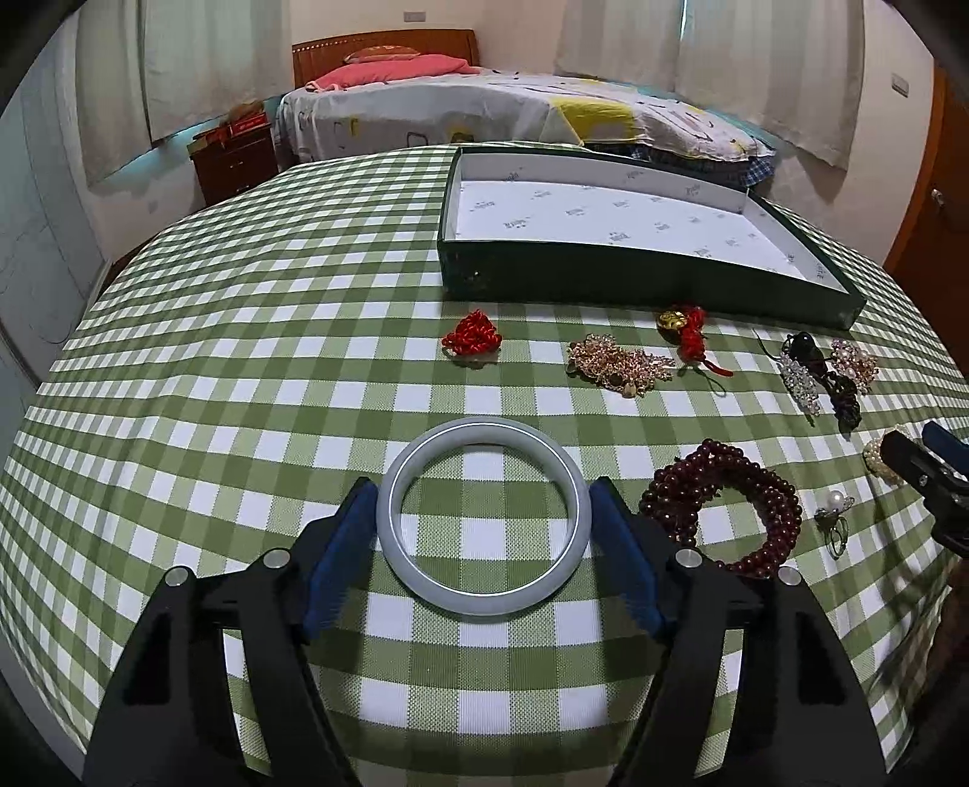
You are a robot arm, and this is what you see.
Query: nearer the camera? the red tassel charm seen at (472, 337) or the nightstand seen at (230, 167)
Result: The red tassel charm
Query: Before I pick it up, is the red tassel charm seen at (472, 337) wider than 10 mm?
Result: Yes
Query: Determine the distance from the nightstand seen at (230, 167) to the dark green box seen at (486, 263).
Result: 2097 mm
